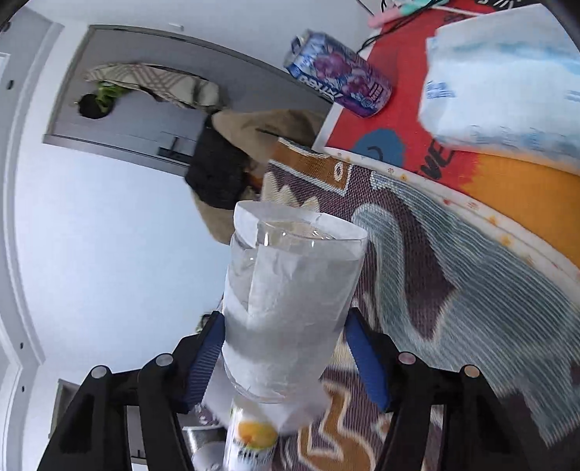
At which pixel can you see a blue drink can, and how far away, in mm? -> column 338, row 77, 192 mm
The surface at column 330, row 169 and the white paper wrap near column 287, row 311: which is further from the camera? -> The surface at column 330, row 169
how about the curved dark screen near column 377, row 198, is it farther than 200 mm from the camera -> I'd need a view that shows the curved dark screen, and this one doesn't.
